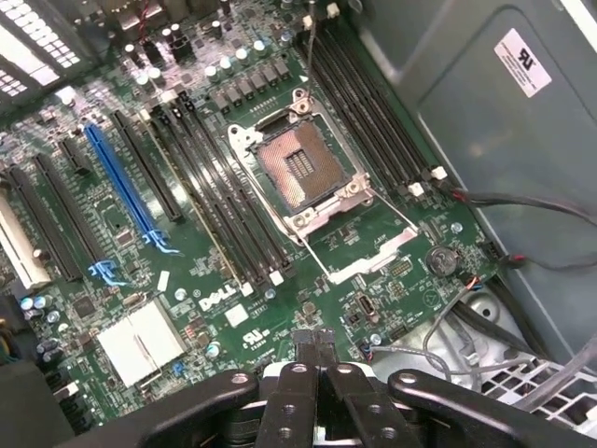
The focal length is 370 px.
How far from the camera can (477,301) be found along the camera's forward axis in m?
0.283

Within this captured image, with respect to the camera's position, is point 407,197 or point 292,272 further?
point 407,197

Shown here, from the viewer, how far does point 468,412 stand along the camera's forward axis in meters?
0.087

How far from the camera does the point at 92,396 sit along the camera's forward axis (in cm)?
24.9

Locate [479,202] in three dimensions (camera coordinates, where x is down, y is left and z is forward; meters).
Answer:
(-0.017, -0.114, 0.229)

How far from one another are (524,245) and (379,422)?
212 mm

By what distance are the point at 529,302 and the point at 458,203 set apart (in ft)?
0.296

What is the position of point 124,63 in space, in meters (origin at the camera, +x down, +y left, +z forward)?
(-0.124, 0.130, 0.273)

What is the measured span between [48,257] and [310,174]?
19.3cm

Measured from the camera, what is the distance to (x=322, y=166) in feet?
0.882

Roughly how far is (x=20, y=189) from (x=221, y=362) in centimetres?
18.5

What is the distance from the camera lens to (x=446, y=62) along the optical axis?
216 mm

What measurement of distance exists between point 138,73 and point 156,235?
0.125 meters

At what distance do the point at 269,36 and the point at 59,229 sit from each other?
209 mm

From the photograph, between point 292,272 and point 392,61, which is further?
point 392,61

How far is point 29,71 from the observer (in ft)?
0.801

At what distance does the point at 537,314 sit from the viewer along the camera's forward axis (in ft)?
0.882

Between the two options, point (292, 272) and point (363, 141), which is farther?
point (363, 141)

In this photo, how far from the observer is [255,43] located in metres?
0.271

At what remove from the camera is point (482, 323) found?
0.273 m

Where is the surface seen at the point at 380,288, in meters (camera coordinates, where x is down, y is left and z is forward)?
(0.043, -0.059, 0.264)
